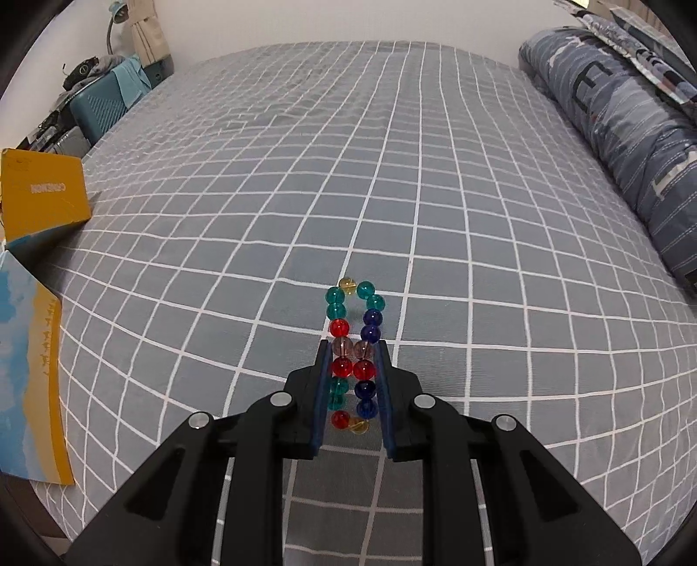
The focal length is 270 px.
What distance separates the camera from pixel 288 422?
7.0 centimetres

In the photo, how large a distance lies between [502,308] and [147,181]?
490mm

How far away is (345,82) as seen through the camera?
49.2 centimetres

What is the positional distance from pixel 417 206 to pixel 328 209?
3.39 inches

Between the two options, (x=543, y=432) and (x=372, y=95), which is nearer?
(x=543, y=432)

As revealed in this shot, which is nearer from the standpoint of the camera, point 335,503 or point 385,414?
point 385,414

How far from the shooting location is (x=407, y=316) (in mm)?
181

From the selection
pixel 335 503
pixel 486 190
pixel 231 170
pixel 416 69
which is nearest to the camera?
pixel 335 503

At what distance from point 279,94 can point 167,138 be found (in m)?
0.263

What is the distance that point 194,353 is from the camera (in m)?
0.163

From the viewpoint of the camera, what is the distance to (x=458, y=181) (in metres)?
0.280

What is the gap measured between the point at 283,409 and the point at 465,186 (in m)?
0.290

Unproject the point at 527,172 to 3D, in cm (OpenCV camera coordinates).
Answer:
(24.7, -16.1, 30.6)

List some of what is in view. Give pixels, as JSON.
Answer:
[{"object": "beaded bracelet", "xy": [354, 348]}]

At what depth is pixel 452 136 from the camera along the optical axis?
1.157 ft

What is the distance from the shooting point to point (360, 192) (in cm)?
26.1

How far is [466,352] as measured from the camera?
0.166 metres

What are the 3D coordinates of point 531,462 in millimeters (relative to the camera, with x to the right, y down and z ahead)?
(47, 47, 48)
